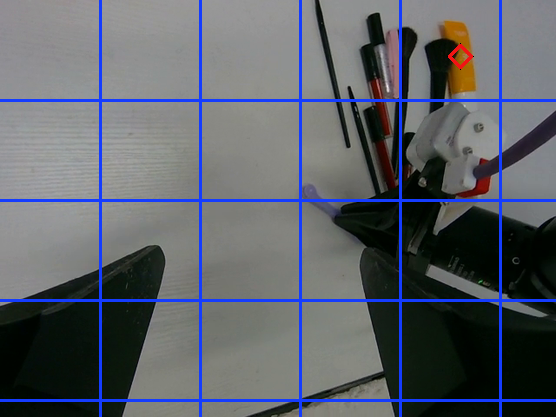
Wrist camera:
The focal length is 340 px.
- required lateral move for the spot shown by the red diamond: right
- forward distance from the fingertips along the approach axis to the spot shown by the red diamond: 330 millimetres
